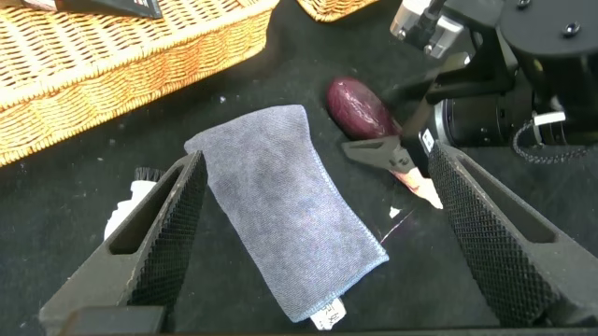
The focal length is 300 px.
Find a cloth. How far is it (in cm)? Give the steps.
Pixel: (314, 248)
Edge pixels: (238, 118), (343, 292)
Span in pixels = √((343 − 238)² + (292 − 118)²) = 203 px
Real span ≈ 16.7 cm
Distance = focal length × real span ÷ span in pixels = 300 × 16.7 ÷ 203 = 24.7 cm
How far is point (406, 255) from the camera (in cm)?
29.0
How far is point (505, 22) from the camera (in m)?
0.146
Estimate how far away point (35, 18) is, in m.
0.259
